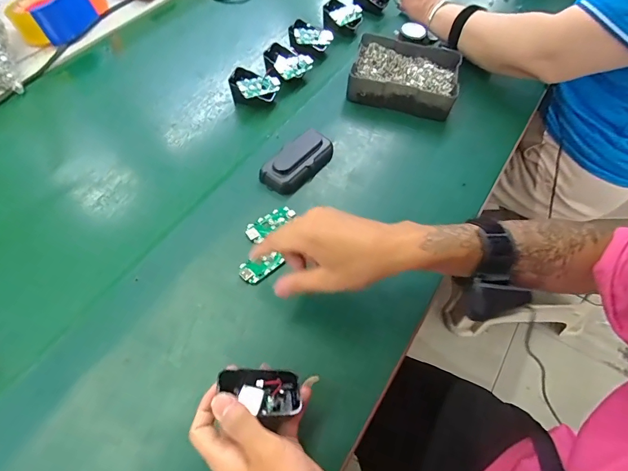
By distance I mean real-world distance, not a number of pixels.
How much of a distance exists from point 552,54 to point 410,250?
0.433 m

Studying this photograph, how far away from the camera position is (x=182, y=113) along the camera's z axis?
0.597m

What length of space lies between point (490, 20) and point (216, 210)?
0.501 m

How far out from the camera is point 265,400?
337 mm

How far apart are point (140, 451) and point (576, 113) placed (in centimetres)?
77.8

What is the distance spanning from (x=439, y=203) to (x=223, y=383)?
0.366 meters

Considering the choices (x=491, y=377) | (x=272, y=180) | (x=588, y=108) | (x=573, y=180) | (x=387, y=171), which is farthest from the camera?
(x=491, y=377)

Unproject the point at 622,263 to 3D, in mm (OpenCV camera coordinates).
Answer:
(273, 25, 342)

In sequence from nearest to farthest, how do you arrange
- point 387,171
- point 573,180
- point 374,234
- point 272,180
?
point 374,234 < point 272,180 < point 387,171 < point 573,180

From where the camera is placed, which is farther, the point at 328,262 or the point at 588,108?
the point at 588,108

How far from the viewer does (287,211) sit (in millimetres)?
481

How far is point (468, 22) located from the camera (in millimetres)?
593

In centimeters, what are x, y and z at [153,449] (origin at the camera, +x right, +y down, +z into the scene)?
(-14.4, 19.3, 34.8)

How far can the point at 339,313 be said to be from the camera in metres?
0.430

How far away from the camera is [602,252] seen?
1.183ft

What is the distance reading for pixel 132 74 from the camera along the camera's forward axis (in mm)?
779

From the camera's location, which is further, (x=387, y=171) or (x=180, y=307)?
(x=387, y=171)

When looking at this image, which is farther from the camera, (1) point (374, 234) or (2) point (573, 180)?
(2) point (573, 180)

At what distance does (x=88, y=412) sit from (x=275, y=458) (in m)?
0.193

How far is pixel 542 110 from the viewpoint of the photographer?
0.695m

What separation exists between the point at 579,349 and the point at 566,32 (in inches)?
37.60

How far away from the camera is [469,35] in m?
0.599

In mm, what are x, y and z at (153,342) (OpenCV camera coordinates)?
(-162, 109, 391)
